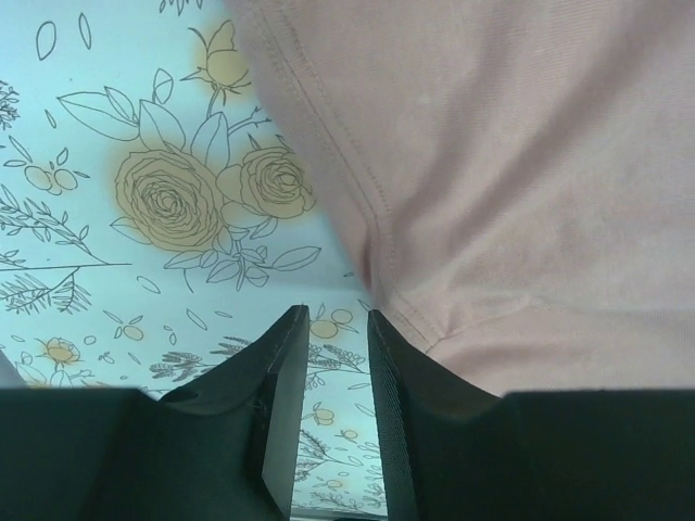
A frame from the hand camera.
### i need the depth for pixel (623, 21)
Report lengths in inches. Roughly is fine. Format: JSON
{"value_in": 4}

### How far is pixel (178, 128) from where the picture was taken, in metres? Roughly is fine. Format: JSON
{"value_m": 0.13}

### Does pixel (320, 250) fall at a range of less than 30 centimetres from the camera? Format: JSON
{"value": true}

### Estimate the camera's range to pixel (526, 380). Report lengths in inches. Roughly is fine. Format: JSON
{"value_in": 7}

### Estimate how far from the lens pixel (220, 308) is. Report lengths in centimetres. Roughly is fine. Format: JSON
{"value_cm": 18}

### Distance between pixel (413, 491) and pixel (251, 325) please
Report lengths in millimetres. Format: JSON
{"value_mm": 129}

